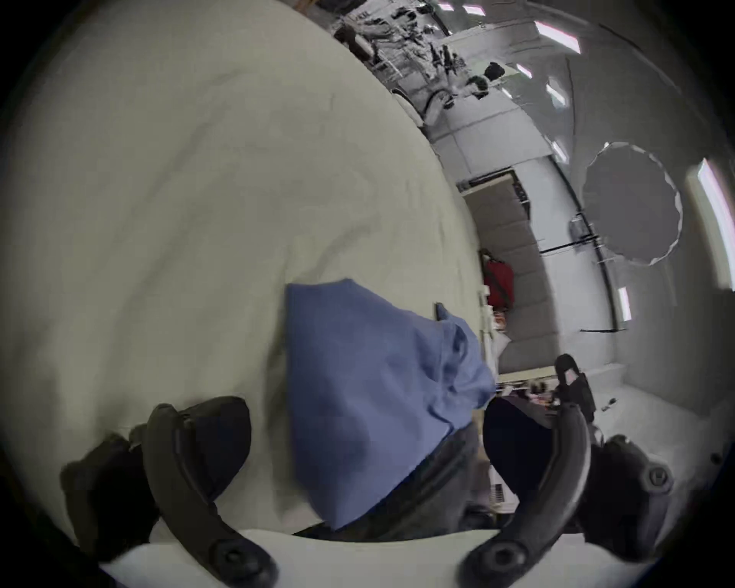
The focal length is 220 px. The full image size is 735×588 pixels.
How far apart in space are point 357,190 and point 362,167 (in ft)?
0.160

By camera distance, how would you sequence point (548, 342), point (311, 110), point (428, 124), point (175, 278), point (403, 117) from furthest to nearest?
point (428, 124) → point (548, 342) → point (403, 117) → point (311, 110) → point (175, 278)

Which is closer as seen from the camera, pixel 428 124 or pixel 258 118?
pixel 258 118

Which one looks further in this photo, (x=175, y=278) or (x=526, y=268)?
(x=526, y=268)

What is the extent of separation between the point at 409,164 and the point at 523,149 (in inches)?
116.98

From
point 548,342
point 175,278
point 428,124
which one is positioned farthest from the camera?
point 428,124

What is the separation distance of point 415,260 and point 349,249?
0.151m

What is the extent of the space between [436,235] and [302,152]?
0.374 metres

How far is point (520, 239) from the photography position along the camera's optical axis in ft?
3.247

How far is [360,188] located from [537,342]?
3.575ft

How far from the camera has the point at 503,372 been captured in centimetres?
88.3

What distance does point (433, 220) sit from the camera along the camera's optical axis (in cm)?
47.0

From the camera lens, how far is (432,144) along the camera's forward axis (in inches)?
108.47

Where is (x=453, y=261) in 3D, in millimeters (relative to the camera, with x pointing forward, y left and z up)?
(561, -234, 92)

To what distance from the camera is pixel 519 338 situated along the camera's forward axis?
2.913ft

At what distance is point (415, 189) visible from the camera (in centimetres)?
41.3

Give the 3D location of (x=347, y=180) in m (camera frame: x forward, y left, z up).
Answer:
(0.200, 0.021, 0.115)

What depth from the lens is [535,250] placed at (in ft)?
3.065

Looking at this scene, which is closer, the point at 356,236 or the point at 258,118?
the point at 258,118

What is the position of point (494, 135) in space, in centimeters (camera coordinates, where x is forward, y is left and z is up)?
(218.7, -177.8, 224.4)

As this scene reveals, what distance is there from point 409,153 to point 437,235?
0.225m

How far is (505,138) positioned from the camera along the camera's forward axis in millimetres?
2090

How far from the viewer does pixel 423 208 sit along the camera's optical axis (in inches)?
16.78
